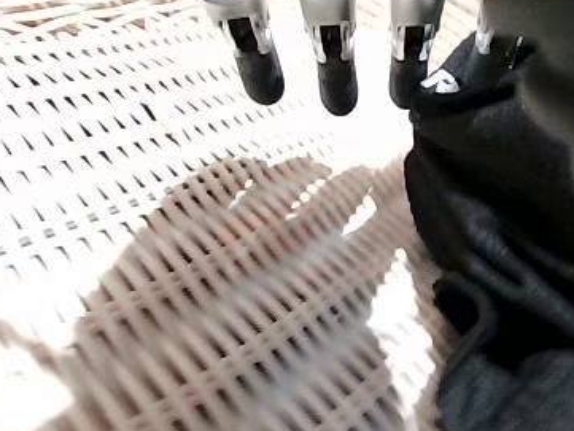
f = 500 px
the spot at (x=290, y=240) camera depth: 196 millimetres.
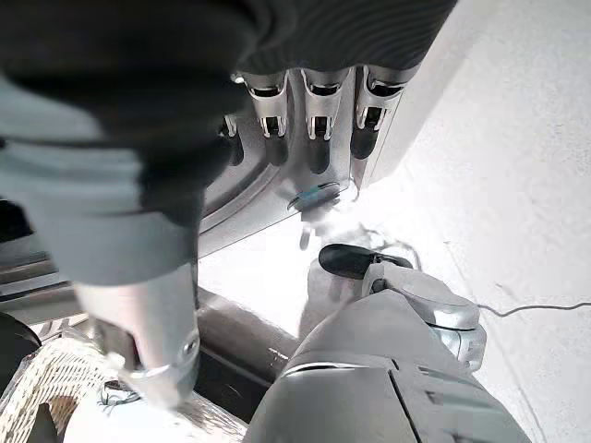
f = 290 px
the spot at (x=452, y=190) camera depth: 600 millimetres.
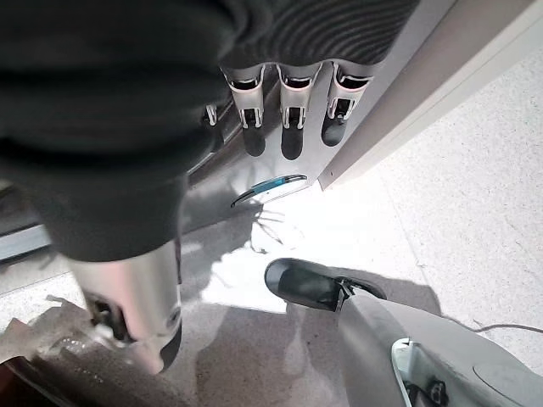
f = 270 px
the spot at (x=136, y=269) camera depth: 75 millimetres.
